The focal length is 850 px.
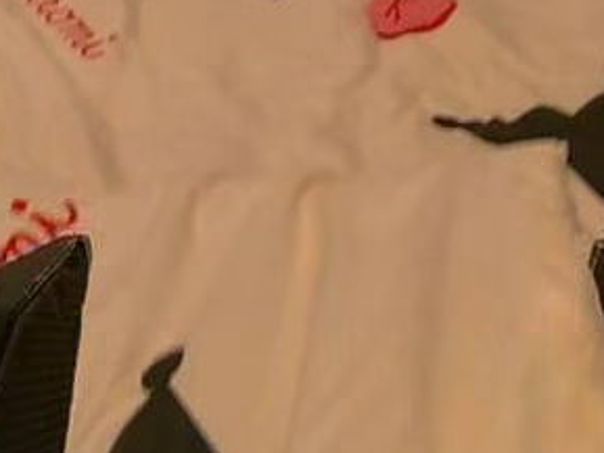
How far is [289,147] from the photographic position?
583 millimetres

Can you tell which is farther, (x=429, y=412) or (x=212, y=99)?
(x=212, y=99)

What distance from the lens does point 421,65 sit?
0.645 metres

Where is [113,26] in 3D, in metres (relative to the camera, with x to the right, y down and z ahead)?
(-0.152, -0.161, 0.678)

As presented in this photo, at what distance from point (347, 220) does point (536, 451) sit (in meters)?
0.150

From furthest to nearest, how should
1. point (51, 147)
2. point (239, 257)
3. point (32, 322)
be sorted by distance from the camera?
1. point (51, 147)
2. point (239, 257)
3. point (32, 322)

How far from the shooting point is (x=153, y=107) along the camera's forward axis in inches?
24.05

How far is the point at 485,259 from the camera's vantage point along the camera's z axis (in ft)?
1.174

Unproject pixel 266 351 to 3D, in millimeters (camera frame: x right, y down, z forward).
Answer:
(-15, 50, 352)

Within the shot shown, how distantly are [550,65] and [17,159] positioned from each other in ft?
1.254

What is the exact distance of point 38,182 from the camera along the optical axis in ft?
1.460

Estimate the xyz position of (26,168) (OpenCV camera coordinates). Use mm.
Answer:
(-178, -37, 545)

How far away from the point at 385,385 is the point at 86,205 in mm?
185

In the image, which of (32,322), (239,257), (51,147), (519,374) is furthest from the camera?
(51,147)

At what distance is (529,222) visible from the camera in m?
0.375

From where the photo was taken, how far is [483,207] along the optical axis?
15.17 inches

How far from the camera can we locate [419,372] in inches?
12.54

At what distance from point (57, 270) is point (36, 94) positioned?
536 mm

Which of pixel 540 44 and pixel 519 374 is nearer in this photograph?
pixel 519 374

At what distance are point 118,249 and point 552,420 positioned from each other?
210mm

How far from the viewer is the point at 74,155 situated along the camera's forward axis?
56.2cm

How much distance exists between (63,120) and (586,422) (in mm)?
417

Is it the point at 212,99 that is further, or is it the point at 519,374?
the point at 212,99
